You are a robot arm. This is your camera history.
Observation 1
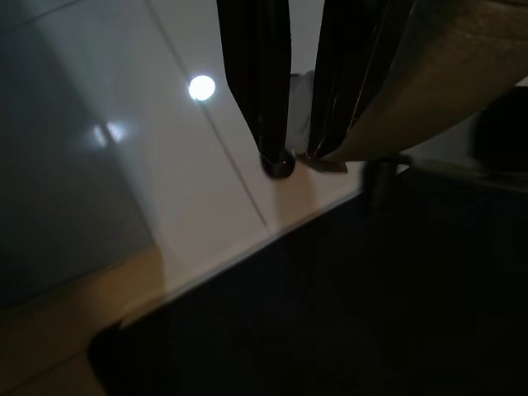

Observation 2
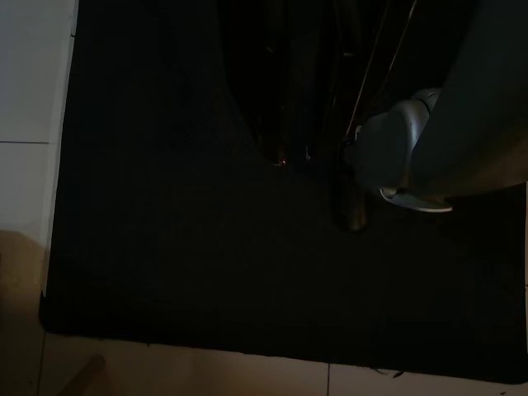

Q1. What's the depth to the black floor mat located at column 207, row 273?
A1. 0.645 m

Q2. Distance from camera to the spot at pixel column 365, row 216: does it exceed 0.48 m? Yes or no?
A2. yes

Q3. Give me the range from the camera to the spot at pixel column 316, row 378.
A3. 0.610 m

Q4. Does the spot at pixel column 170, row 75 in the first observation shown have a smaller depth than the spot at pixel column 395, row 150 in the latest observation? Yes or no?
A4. no

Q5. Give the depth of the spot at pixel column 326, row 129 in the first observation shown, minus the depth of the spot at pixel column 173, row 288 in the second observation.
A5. -0.563 m

